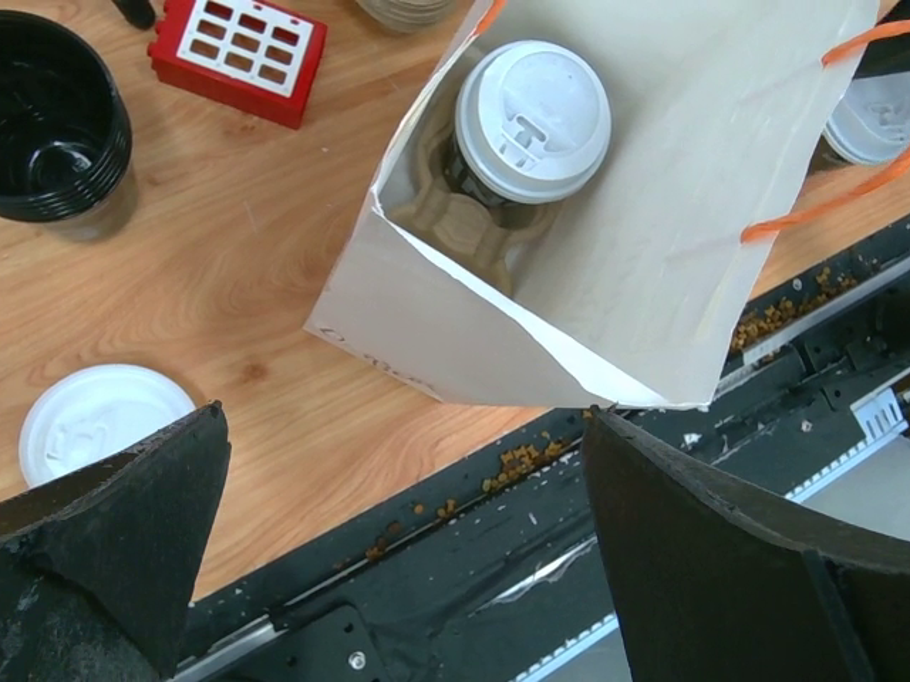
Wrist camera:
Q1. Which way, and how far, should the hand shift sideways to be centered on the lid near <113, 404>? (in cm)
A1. Left 17.1 centimetres.

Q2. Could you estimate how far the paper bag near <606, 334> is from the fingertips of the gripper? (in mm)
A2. 139 millimetres.

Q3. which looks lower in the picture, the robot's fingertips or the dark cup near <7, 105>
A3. The robot's fingertips.

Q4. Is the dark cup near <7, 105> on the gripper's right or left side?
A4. Left.

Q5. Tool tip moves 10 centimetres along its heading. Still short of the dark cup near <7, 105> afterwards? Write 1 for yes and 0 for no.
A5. 1

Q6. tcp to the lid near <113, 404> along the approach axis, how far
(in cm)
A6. 11.5 centimetres.

